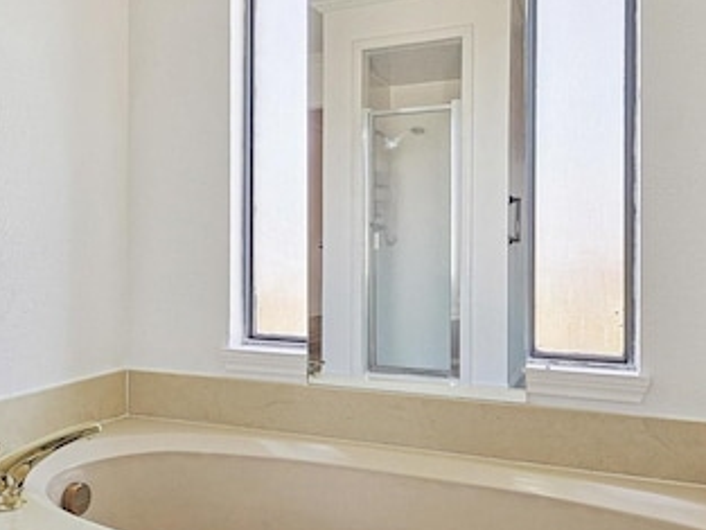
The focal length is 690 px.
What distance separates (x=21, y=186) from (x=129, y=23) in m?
0.73

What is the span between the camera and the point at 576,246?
1.85m

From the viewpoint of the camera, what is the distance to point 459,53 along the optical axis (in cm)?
187

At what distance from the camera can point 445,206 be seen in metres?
1.90

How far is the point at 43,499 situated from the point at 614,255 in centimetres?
149

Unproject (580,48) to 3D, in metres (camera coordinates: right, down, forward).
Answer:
(0.58, -0.56, 1.83)

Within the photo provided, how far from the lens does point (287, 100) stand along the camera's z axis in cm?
218

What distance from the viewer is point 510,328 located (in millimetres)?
1849

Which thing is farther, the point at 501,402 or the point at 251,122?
the point at 251,122

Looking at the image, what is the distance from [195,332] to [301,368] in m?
0.38

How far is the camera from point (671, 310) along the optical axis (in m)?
1.71

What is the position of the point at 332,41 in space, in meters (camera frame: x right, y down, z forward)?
(-0.06, -0.66, 2.02)

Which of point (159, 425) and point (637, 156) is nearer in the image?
point (637, 156)

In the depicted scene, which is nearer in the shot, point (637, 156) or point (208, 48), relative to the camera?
point (637, 156)

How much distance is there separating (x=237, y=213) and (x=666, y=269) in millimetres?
1203

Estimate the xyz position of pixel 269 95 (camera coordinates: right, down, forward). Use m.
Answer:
(-0.27, -0.54, 2.20)

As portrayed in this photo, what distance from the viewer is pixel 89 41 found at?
2.05 m

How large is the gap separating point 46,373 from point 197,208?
664 mm

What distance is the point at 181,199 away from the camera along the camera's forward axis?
85.7 inches

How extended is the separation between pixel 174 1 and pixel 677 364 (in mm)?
1773

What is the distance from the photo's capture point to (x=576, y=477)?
173 centimetres
